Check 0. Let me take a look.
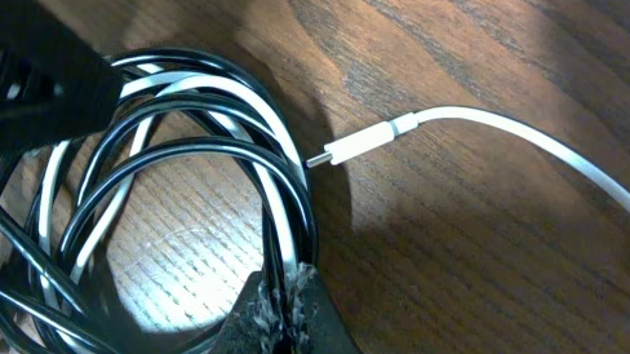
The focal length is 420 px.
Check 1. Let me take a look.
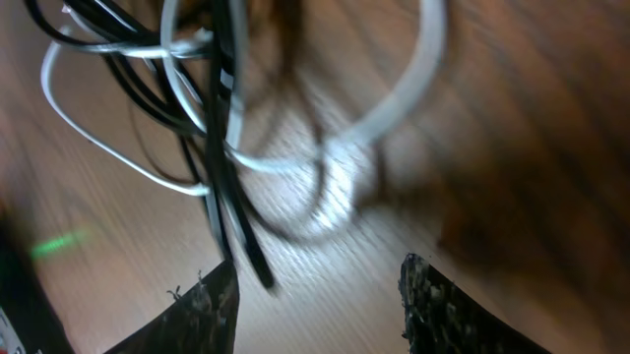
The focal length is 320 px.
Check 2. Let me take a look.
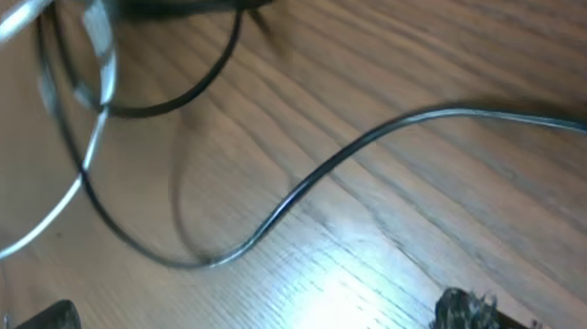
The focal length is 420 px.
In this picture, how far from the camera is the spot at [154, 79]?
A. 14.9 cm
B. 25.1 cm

B

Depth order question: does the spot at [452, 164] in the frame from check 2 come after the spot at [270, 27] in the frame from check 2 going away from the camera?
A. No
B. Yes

A

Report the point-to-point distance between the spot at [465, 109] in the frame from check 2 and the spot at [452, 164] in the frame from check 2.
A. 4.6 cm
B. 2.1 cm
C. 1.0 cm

B

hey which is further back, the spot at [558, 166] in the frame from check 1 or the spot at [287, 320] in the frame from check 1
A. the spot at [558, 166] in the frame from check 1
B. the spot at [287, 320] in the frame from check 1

B

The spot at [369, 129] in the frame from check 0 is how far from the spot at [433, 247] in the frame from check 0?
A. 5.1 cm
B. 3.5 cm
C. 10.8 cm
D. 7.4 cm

B

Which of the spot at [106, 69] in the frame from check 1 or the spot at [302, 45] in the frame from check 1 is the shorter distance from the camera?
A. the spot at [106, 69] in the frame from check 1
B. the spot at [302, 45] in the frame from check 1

B

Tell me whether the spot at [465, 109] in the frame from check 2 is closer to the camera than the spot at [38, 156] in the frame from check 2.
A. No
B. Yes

B

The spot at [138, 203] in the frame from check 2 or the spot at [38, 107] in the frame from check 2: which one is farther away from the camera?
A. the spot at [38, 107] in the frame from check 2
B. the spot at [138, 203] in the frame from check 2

A

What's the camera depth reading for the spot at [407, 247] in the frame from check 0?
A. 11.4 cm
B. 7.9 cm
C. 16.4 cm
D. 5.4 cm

A

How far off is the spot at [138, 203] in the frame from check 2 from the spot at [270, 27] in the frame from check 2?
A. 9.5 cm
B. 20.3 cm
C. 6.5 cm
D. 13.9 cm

D

